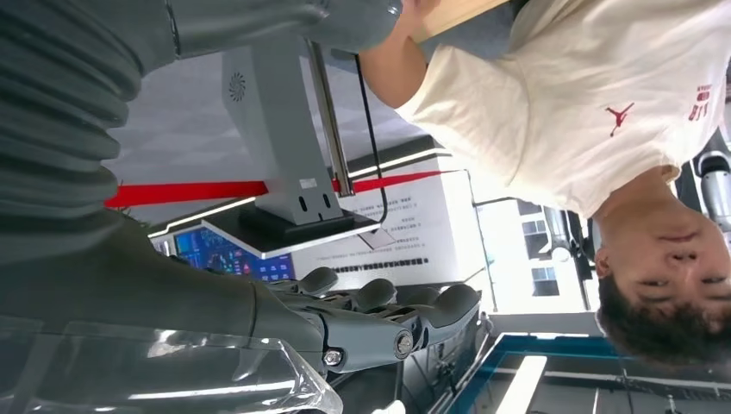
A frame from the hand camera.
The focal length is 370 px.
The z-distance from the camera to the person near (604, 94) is 22.6 inches.
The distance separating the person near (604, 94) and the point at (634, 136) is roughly 3.6 inches.
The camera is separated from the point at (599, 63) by 22.2 inches.
